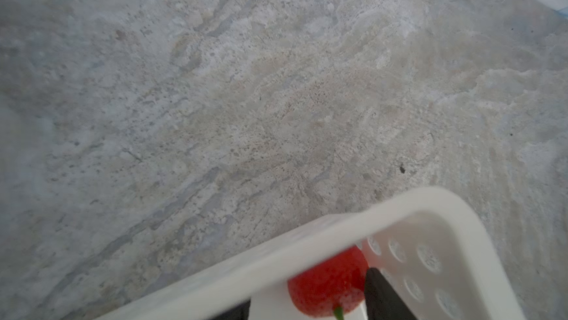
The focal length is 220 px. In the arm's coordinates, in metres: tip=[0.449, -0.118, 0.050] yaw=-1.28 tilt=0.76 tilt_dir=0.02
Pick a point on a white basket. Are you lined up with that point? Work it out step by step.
White basket: at (306, 245)
Where the gripper would land if it went straight down: (307, 275)
Gap right in the image ≈ -0.013 m
Gap up in the image ≈ 0.017 m
Image right, in the arm's axes = (cos(yaw), sin(yaw)) = (cos(-1.28), sin(-1.28)) = (0.287, -0.958)
Image up, in the arm's axes = (-sin(yaw), cos(yaw)) = (0.958, 0.287)
Move = gap right × image right + gap up × image up = -0.013 × (0.287, -0.958) + 0.017 × (0.958, 0.287) = (0.013, 0.017) m
Target = tip + move = (0.449, -0.118) + (0.013, 0.017) = (0.462, -0.101) m
Length of the move = √(0.013² + 0.017²) = 0.021 m
Lined up (within 0.02 m)? 0.021 ≥ 0.02, so no
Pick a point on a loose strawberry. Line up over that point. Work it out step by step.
Loose strawberry: at (326, 286)
Where the gripper would land if it went straight down: (307, 275)
Gap right in the image ≈ 0.007 m
Gap up in the image ≈ -0.004 m
Image right, in the arm's axes = (cos(yaw), sin(yaw)) = (cos(-1.28), sin(-1.28)) = (0.287, -0.958)
Image up, in the arm's axes = (-sin(yaw), cos(yaw)) = (0.958, 0.287)
Move = gap right × image right + gap up × image up = 0.007 × (0.287, -0.958) + (-0.004) × (0.958, 0.287) = (-0.002, -0.008) m
Target = tip + move = (0.449, -0.118) + (-0.002, -0.008) = (0.447, -0.126) m
Length of the move = √((-0.002)² + (-0.008)²) = 0.008 m
Lined up before moving (within 0.02 m)? 0.008 < 0.02, so yes
